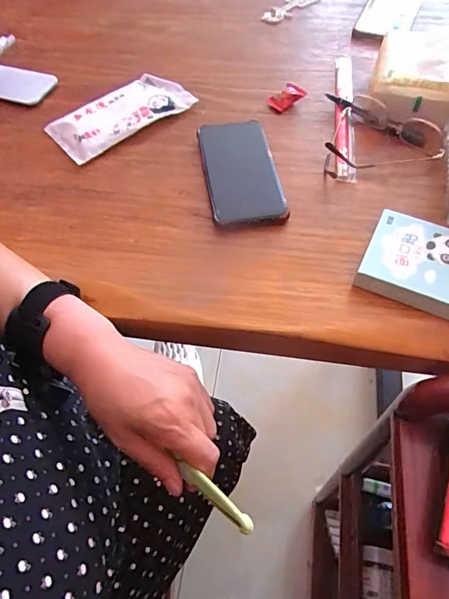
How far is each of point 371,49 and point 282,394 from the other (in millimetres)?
795

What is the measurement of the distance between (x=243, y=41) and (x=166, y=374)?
0.532 metres

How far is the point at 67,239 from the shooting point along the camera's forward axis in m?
0.445

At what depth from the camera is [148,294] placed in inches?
15.86

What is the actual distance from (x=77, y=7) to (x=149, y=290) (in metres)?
0.596

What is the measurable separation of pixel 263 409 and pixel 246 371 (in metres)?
0.112

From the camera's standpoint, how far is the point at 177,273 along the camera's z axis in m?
0.415

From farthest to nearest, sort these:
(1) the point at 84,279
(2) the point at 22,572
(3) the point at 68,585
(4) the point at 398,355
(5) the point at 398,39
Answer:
(5) the point at 398,39, (1) the point at 84,279, (4) the point at 398,355, (3) the point at 68,585, (2) the point at 22,572

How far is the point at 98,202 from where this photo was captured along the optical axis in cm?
46.9

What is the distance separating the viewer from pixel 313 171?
482mm

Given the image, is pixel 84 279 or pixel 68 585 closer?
pixel 68 585

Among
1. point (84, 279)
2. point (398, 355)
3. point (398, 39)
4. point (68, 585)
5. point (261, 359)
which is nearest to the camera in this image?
point (68, 585)

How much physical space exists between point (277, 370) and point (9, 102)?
2.772 ft

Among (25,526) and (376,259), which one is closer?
(25,526)

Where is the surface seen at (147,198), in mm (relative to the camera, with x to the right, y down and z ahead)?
(-84, -110, 472)

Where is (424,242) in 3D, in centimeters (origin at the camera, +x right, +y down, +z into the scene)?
(18.4, -5.2, 39.7)

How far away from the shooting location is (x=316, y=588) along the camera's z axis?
0.826m

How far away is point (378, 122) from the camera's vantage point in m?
0.514

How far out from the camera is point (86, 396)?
0.333 meters

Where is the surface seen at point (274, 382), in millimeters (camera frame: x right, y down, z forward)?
(133, 219, 1142)

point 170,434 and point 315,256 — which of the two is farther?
point 315,256

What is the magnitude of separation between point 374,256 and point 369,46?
38.6cm

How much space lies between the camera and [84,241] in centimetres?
44.2
